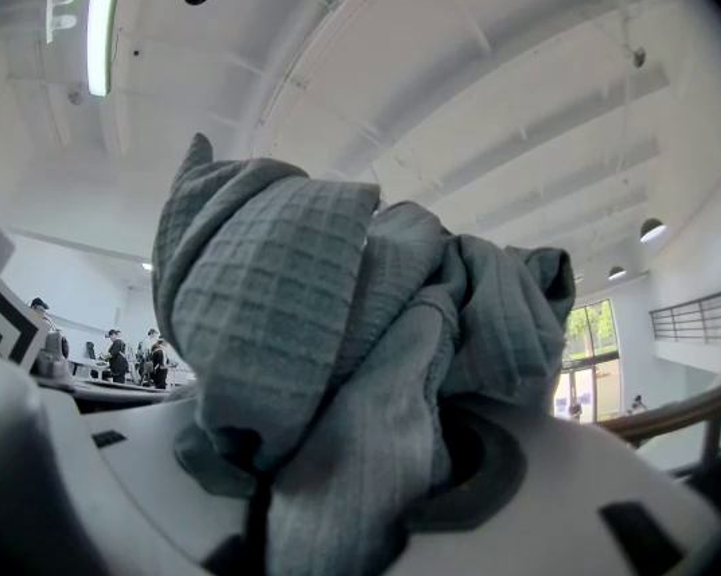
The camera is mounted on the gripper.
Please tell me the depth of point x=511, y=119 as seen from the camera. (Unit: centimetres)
That's 184.2 cm.

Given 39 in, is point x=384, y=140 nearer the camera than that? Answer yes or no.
No.

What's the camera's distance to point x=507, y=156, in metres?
2.301 m from the camera.

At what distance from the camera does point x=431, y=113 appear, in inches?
Its depth is about 64.3 in.

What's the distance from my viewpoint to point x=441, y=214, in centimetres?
It's 372.8 cm away.

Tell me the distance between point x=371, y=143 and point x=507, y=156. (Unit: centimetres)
203.6 cm or so.

